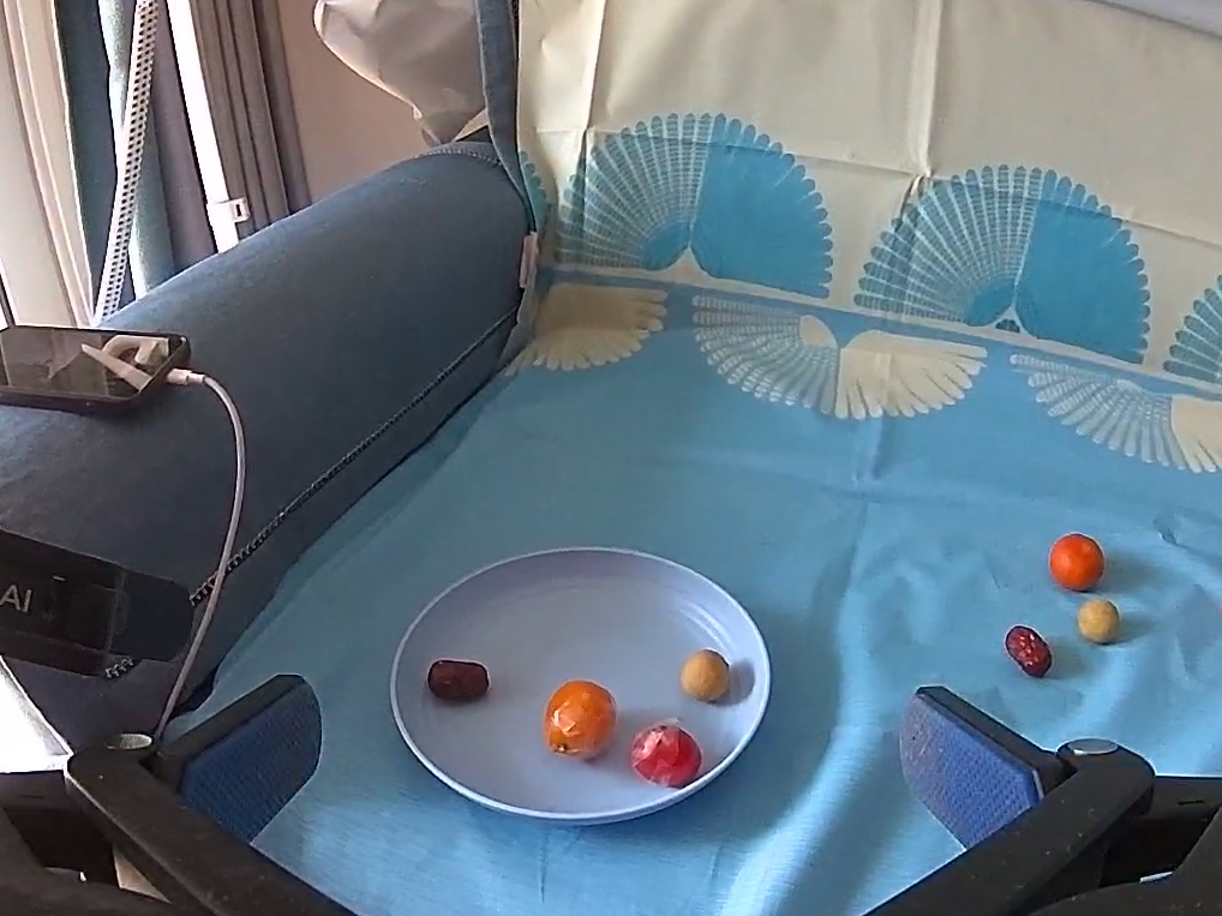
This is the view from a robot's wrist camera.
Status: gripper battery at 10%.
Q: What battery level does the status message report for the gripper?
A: The gripper battery is at 10%.
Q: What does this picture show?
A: A two-jawed gripper faces a cloth-covered sofa where a plate holds several small fruit-like items, with a few more lying to the right.
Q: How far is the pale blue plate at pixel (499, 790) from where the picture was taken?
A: 412 millimetres
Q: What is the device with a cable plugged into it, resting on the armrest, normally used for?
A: Making calls and sending messages
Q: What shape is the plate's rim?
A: The plate's rim is round.
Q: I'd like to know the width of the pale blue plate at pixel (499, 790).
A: 196 millimetres
